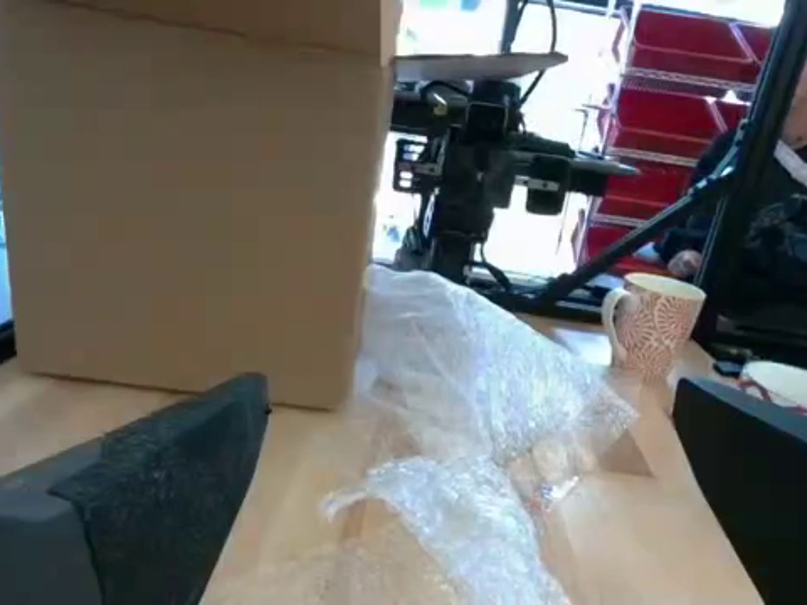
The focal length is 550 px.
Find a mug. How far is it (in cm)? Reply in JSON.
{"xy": [649, 308], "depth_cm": 60.1}
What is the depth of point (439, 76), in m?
0.540
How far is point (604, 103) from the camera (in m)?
3.399
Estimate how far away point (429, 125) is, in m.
0.571
